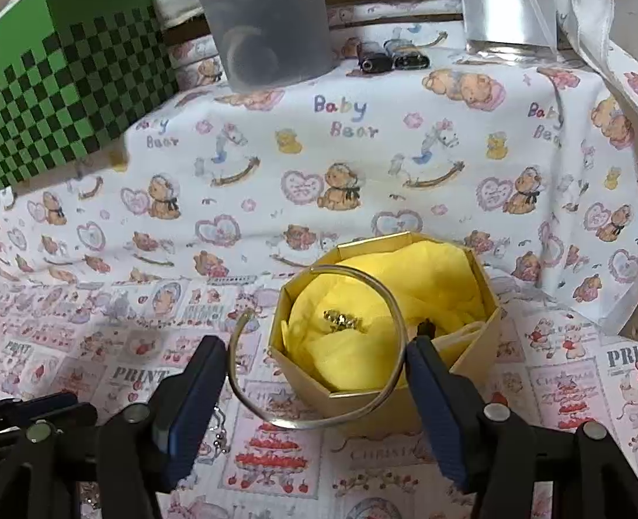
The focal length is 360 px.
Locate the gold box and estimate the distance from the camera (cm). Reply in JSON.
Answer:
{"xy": [483, 323], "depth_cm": 15.4}

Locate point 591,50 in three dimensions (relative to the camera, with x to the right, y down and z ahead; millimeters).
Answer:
(176, -132, 150)

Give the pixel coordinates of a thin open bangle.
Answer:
(319,352)

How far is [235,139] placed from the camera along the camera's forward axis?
0.713ft

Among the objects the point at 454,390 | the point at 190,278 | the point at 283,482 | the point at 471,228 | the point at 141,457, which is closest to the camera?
the point at 141,457

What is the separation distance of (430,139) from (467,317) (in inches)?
4.08

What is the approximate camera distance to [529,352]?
0.191 m

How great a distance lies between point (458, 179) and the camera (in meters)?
0.209

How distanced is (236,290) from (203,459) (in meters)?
0.138

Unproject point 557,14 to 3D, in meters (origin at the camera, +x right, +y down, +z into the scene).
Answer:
(0.164, -0.165, 0.159)

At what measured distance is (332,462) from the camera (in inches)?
6.33

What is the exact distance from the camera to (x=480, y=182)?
21.0 cm

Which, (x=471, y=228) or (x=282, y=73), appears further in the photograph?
(x=471, y=228)

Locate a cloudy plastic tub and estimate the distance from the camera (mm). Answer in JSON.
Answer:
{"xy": [267, 7], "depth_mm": 176}

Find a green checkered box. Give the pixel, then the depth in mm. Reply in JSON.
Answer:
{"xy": [68, 78], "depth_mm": 165}

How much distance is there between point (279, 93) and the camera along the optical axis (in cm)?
19.8

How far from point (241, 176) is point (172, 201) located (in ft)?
0.192

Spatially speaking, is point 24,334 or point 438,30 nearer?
point 438,30

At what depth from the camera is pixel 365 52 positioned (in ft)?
0.692

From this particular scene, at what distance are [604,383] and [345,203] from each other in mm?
214

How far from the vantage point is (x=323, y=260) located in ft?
0.769
